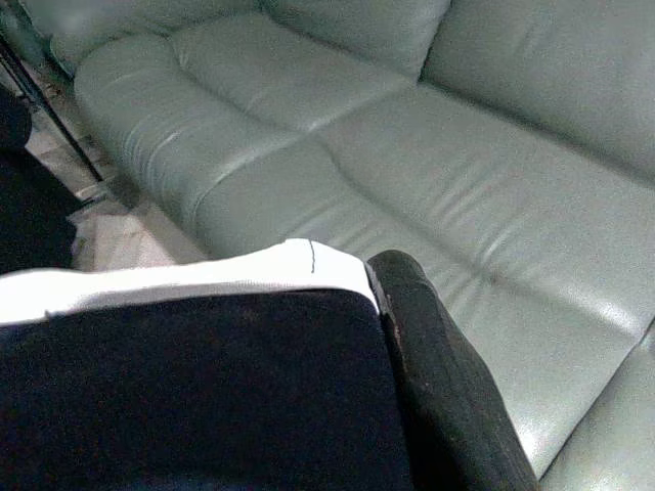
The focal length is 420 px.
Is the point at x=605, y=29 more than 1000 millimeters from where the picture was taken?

No

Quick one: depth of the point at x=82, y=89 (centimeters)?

I'd say 88.0 centimeters.

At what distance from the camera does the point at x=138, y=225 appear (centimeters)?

Depth: 120.2 centimeters.

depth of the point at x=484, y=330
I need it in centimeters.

Maybe 44.9 centimeters.

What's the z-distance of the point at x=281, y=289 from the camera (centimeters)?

Depth: 7.4 centimeters.

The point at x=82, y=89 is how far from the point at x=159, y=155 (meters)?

Looks like 0.349 meters.

